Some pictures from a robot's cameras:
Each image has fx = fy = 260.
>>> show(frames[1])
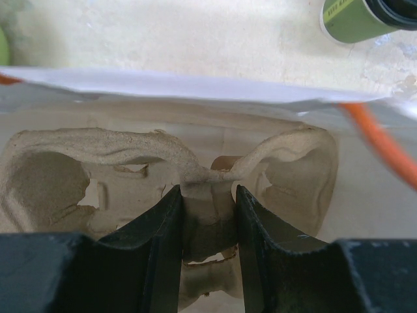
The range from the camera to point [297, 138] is 14.1 cm.
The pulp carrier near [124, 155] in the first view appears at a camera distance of 11.3 cm.
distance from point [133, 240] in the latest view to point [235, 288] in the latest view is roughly 8.7 cm
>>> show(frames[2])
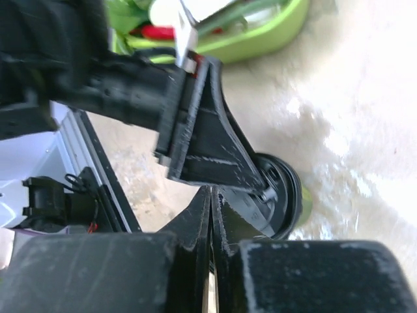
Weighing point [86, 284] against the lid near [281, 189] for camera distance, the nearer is point [86, 284].
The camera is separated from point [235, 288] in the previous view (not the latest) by 13.7 cm.
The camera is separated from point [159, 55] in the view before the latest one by 29.9 cm.
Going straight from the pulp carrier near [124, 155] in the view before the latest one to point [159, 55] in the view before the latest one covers 22.3 cm.
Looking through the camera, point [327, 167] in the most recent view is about 31.0 cm away.
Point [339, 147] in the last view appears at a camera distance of 30.6 cm.
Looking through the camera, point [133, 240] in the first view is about 7.2 cm away.
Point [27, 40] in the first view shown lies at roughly 29.1 cm from the camera.
